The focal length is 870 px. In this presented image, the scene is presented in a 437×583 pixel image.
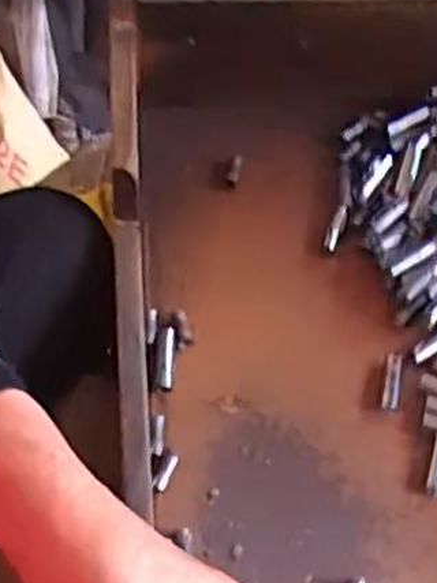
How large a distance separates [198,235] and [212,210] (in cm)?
2.3

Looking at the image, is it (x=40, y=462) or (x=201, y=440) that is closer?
(x=40, y=462)

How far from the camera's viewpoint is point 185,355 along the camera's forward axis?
56.7 centimetres

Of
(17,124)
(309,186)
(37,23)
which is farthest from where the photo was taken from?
(37,23)

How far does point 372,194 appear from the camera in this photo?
0.618 m

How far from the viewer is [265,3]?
0.599m

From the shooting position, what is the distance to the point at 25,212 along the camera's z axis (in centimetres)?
57.4

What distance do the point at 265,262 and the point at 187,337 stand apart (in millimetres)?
85

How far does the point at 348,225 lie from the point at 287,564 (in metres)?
0.236

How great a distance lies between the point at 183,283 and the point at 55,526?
28.6 centimetres

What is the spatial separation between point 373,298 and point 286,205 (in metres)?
0.096

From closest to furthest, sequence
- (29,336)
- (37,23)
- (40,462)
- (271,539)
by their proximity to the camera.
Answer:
(40,462)
(271,539)
(29,336)
(37,23)

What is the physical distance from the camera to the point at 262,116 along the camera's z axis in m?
0.659

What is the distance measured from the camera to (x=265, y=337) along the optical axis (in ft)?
1.901

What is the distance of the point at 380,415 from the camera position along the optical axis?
551 millimetres

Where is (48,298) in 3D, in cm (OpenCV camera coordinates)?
(-11.2, 0.5, 57.3)

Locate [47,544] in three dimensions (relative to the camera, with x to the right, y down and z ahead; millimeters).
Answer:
(-69, 102, 342)

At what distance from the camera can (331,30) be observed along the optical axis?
615 millimetres

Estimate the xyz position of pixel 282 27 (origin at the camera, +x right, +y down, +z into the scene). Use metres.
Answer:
(0.042, -0.178, 0.613)

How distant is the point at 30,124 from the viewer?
37.95 inches

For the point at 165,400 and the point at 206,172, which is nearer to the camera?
the point at 165,400

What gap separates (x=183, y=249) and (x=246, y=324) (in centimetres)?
7.6

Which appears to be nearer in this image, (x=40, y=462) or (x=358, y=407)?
(x=40, y=462)
